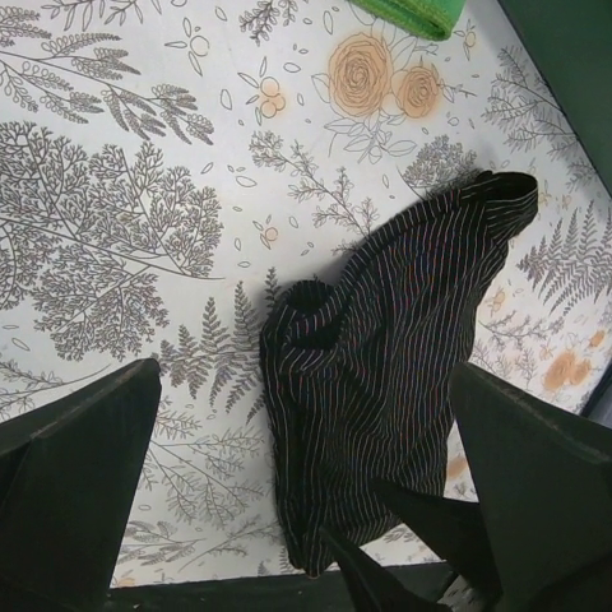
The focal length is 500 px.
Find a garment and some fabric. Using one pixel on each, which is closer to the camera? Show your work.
Garment: pixel (360, 356), depth ≈ 30.6 cm
Fabric: pixel (430, 19), depth ≈ 24.4 cm
Comparison: 24.4 < 30.6
Answer: fabric
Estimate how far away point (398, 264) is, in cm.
30.1
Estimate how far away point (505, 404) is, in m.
0.11
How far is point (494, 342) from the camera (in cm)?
40.9
